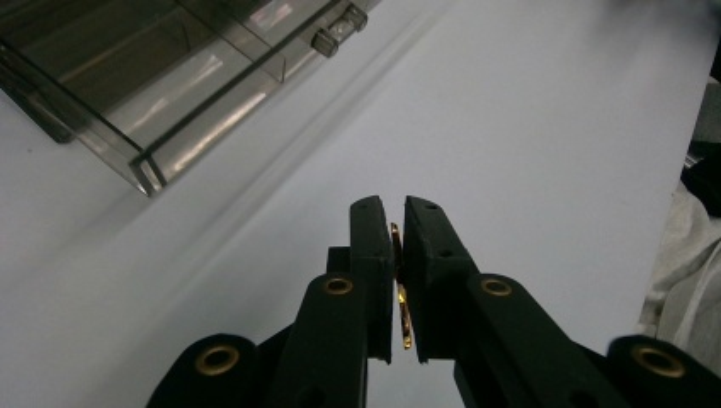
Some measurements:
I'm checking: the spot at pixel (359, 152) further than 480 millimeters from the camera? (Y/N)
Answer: N.
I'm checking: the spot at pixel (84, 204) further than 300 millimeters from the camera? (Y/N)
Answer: N.
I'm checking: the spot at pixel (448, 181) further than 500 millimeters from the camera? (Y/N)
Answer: N.
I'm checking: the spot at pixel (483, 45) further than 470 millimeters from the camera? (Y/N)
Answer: N.
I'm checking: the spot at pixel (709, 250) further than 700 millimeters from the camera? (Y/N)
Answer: N.
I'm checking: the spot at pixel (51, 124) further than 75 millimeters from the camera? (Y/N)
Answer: Y.
